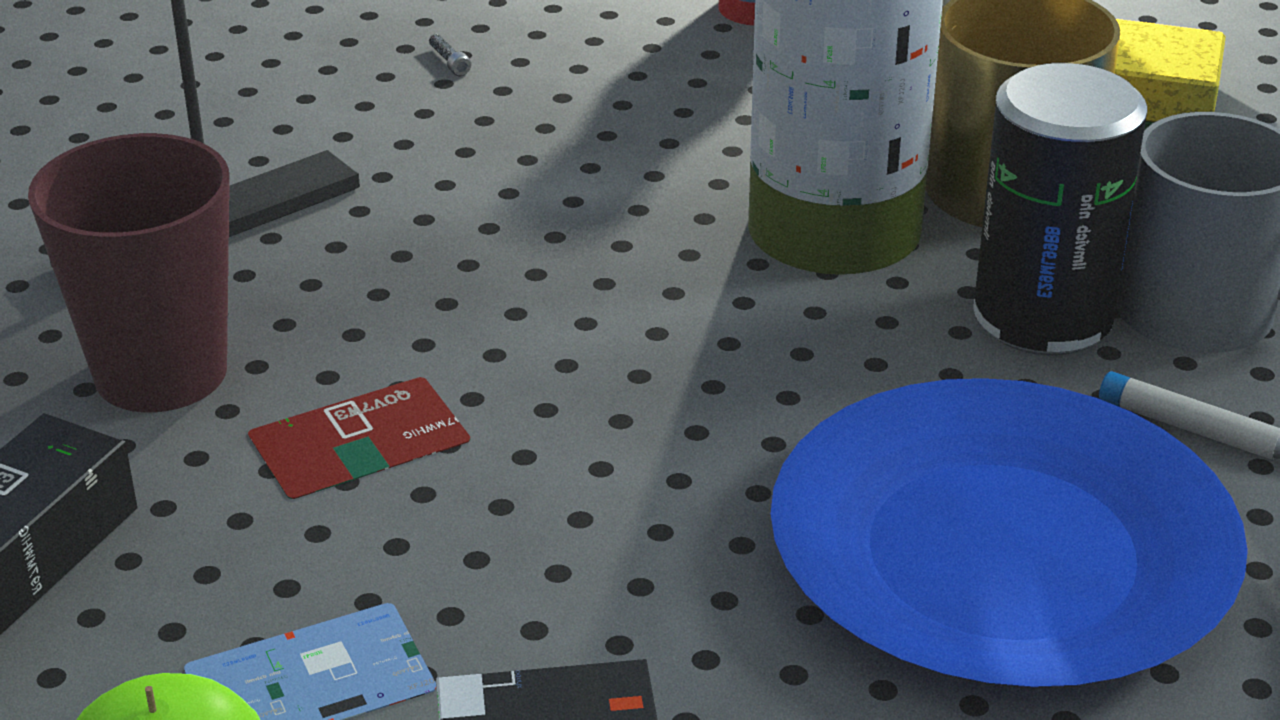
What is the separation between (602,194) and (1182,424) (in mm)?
329

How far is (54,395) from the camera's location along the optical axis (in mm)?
968

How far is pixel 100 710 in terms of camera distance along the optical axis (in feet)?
2.351

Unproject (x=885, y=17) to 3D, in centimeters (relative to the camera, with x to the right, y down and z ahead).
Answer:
(11.2, -15.6, 96.6)

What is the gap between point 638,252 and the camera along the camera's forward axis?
1.063 metres

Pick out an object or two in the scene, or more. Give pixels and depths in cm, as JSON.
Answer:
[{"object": "card", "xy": [325, 668], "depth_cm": 82.5}, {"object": "plate", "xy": [1009, 532], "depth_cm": 88.4}]

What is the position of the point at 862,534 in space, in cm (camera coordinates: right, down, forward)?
(9.2, 7.2, 88.1)

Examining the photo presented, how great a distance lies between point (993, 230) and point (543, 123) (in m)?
0.299

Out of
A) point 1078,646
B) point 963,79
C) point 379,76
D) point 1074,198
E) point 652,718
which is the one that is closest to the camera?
point 652,718

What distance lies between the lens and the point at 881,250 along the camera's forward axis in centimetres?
104.4

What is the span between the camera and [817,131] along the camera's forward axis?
1.002 meters

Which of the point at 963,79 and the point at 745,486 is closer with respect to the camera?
the point at 745,486

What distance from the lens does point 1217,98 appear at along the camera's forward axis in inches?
46.79

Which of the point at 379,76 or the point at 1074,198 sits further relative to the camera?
the point at 379,76

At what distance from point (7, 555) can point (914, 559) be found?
361mm

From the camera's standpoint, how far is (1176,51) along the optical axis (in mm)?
1160

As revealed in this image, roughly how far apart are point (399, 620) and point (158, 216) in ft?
0.804

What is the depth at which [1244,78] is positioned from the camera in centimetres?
120.7
